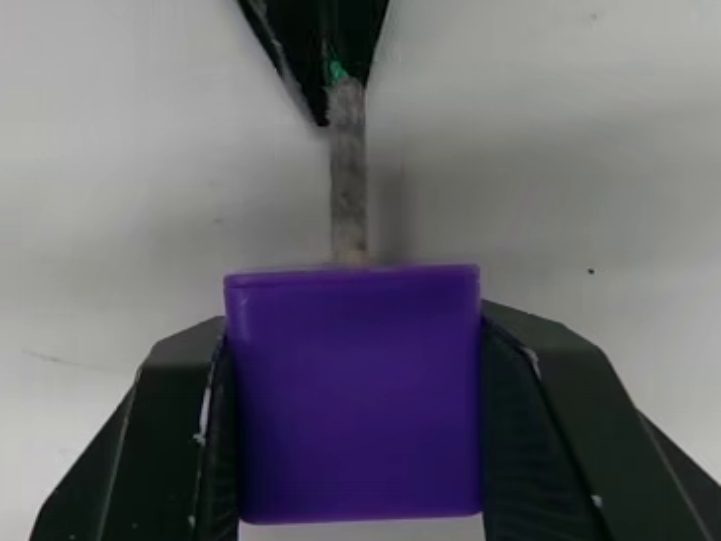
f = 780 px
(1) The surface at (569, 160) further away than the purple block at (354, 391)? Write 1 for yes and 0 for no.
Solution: 1
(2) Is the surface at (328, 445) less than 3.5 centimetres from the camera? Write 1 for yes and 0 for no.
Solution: 0
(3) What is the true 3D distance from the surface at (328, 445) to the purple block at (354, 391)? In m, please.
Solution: 0.007 metres
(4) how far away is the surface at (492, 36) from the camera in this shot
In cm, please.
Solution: 11.6 centimetres
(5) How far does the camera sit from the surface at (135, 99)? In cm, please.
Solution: 10.9 centimetres
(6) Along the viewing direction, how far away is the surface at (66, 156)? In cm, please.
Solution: 10.8 centimetres
